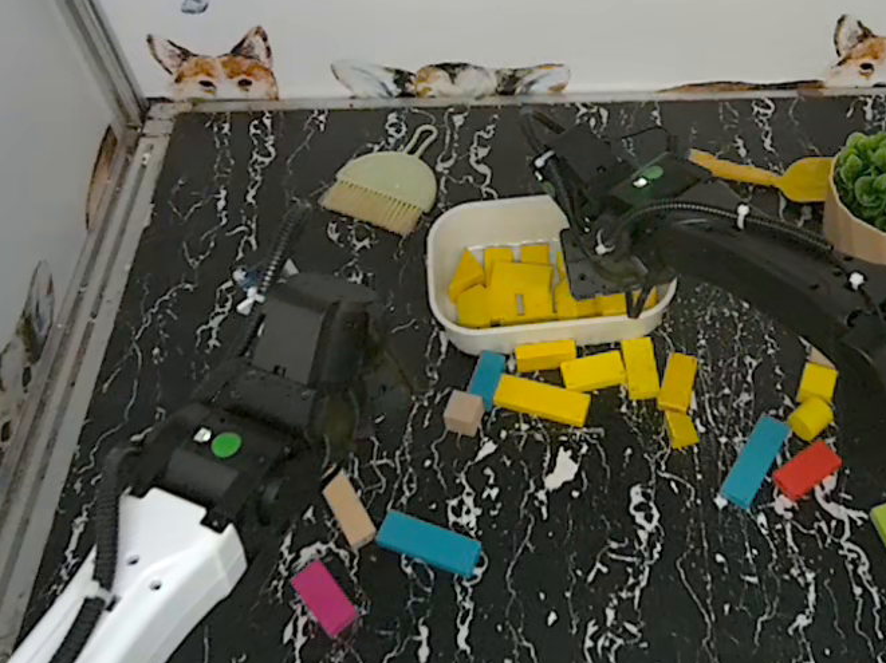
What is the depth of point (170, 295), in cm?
106.8
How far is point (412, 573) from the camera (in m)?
0.872
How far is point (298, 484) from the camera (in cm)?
55.5
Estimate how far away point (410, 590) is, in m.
0.864
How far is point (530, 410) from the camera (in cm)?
97.3
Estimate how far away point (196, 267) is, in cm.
108.7
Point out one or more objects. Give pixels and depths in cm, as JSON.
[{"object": "teal long block", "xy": [437, 545], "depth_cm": 88.0}, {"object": "teal slanted block", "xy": [752, 460], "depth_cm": 92.9}, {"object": "red block", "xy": [803, 474], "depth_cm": 92.7}, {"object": "magenta block", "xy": [315, 585], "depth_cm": 86.1}]
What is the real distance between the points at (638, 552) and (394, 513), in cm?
22.1
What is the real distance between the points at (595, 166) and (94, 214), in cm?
69.9
